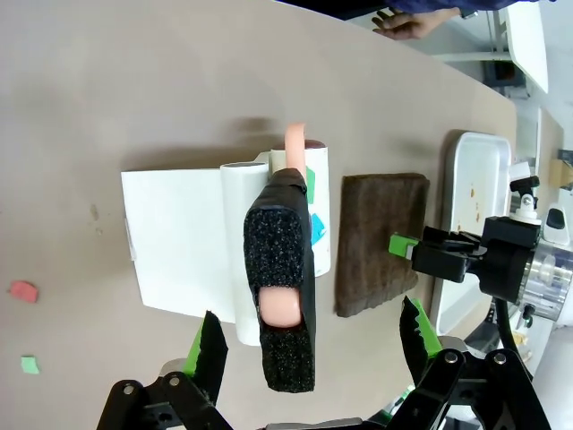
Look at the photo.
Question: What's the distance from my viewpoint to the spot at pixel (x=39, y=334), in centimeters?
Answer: 18.2 cm from the camera.

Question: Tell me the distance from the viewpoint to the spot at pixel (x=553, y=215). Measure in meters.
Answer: 0.259 m, roughly.

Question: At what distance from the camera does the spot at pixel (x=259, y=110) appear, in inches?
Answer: 10.1 in or so.

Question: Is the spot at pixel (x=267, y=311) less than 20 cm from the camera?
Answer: yes

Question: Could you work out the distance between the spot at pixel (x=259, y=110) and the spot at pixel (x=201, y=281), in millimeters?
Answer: Straight line: 148 mm.

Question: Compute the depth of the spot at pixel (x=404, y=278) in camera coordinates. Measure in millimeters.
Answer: Close to 437 mm.

